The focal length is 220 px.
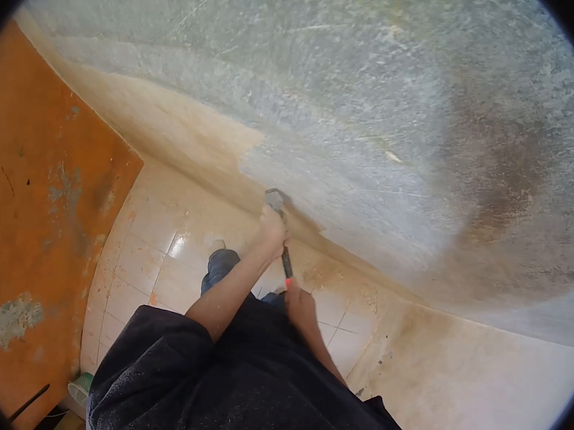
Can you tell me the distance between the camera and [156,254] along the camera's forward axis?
1214mm

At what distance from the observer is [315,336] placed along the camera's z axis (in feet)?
1.407

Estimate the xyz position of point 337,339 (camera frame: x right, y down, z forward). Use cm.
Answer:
(37.4, 90.9, 140.1)

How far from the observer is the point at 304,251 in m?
1.439

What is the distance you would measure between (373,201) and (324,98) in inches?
7.10

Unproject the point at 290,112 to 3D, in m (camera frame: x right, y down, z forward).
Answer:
(0.004, -0.097, 0.193)

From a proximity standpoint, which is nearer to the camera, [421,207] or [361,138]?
[361,138]

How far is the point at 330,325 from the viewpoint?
141.4 centimetres

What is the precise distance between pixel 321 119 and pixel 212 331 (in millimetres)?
358

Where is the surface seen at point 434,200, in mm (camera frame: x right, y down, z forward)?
(155, -16, 195)

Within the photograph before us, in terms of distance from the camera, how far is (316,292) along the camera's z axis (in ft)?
4.560

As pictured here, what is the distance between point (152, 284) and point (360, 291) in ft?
4.674

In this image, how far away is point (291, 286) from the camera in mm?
479

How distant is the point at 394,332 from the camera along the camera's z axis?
4.424ft

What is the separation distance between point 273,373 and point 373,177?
268 millimetres

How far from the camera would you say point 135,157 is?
109.1 cm

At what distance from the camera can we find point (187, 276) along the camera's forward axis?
1.256m

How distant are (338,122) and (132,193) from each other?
147.9 cm

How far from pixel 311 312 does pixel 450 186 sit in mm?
411
